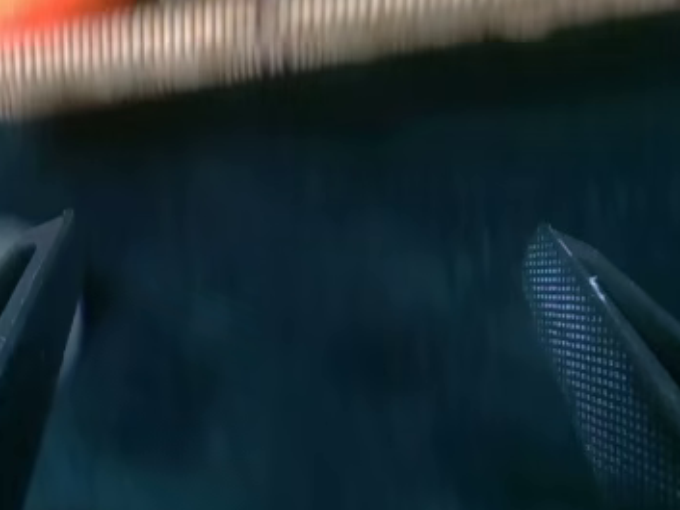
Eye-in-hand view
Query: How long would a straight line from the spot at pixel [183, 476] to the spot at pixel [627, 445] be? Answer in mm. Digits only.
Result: 197
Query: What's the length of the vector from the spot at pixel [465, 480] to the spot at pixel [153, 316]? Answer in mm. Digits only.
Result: 137
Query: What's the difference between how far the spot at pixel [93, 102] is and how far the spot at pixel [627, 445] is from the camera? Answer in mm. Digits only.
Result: 134
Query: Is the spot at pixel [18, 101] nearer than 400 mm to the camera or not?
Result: Yes
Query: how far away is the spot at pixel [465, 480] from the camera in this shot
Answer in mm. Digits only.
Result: 245
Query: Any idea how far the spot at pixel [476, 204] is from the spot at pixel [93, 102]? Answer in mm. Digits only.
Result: 148
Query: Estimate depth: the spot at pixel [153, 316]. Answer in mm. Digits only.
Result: 242
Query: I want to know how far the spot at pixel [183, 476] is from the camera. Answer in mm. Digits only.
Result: 251
